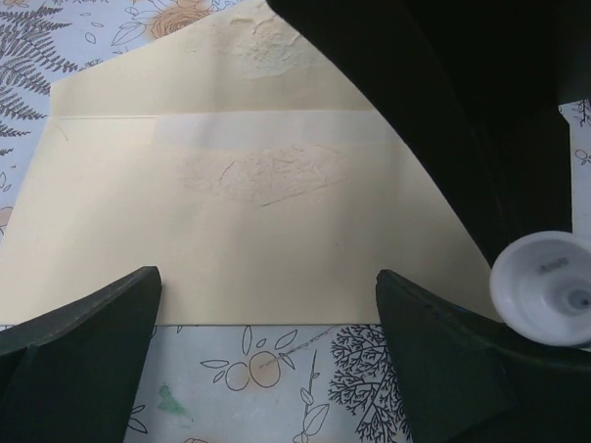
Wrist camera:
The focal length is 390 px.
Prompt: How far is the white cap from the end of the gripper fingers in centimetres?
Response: 9.5cm

